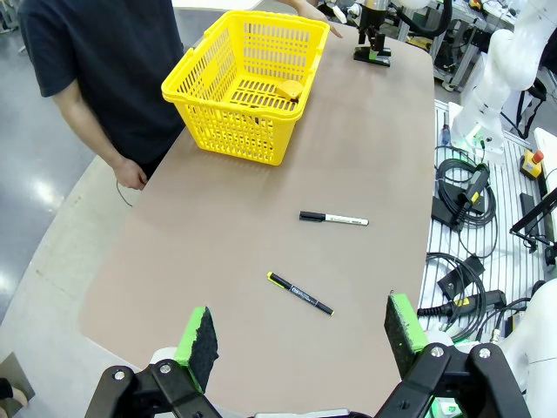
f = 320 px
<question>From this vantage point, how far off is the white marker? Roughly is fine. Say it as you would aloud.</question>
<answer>Six hundred five millimetres</answer>
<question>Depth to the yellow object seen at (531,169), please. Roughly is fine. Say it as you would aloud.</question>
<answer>Eight hundred fifty-five millimetres</answer>
